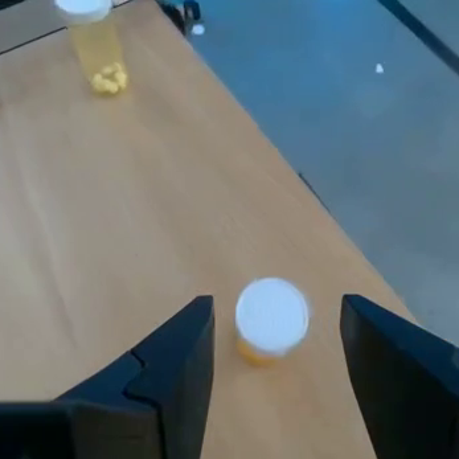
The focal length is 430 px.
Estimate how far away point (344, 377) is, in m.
0.206
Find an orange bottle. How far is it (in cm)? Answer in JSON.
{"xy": [270, 324], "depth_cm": 14.9}
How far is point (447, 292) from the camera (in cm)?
128.5
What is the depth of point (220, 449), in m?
0.191
